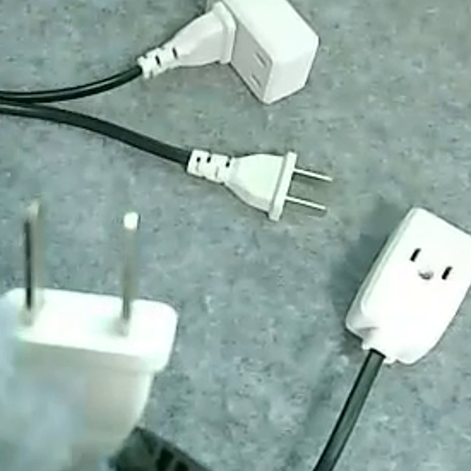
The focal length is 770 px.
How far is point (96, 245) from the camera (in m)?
0.27
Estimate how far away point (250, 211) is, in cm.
28.5
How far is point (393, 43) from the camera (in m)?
0.32
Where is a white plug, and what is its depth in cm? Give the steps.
Position in the image: (418, 280)
Edges: (374, 266), (454, 313)
Size in pixels = √((454 − 374)² + (313 − 266)²) = 93 px
Real size ≈ 2.9 cm
Distance from the camera = focal length × real size ÷ size in pixels = 770 × 2.9 ÷ 93 = 24.0 cm
